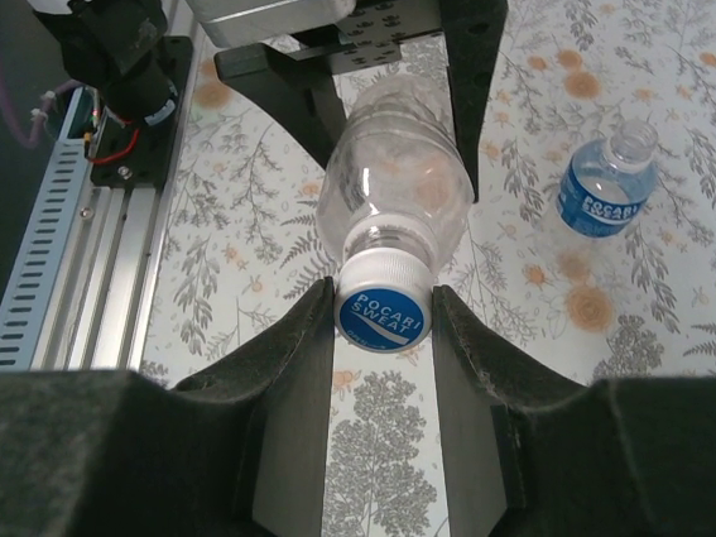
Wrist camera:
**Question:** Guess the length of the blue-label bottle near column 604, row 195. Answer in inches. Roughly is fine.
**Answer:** around 4 in

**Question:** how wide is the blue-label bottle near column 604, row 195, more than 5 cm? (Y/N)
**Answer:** Y

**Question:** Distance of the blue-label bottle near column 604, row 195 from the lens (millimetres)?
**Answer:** It's roughly 345 mm from the lens.

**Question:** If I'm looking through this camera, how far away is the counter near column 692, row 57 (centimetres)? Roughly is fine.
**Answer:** 58 cm, roughly.

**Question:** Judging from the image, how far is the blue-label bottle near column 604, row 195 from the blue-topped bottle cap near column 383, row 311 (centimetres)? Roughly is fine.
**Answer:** Close to 28 cm.

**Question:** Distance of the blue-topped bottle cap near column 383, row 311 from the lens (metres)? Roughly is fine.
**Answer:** It's roughly 0.12 m from the lens.

